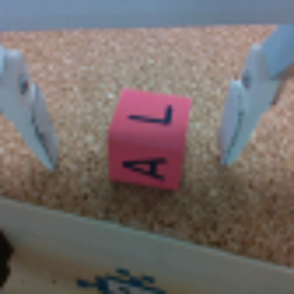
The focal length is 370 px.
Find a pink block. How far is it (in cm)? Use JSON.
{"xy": [148, 134], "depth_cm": 15.9}
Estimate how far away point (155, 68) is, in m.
0.250
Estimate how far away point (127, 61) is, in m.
0.254
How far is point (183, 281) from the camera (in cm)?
21.4
